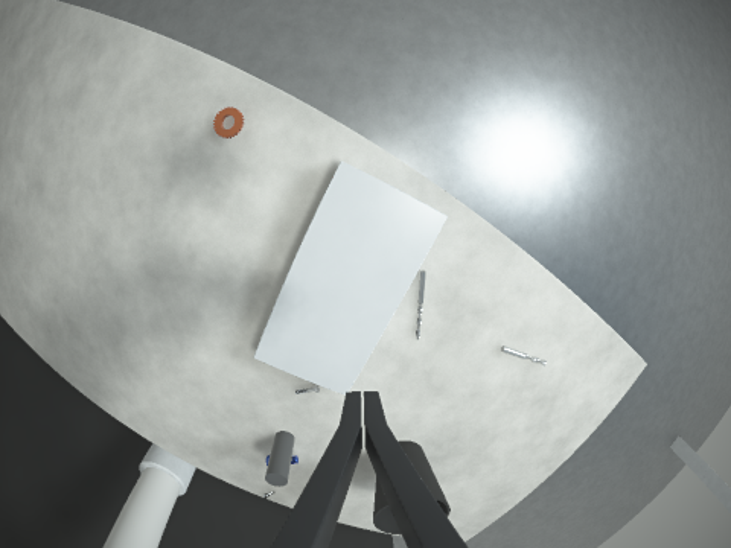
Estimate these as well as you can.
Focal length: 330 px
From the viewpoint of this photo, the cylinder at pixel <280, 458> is 33.6 cm away.
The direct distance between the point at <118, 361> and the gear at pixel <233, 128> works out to 34.3 cm.
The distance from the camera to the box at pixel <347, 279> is 30.0 cm.
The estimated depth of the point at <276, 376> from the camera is 35.7 cm.
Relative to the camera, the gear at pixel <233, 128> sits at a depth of 27.2 cm.
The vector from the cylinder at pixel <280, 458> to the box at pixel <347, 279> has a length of 23.3 cm.
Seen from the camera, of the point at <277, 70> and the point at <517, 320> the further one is the point at <277, 70>.
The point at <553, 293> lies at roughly 34.3 cm from the camera.
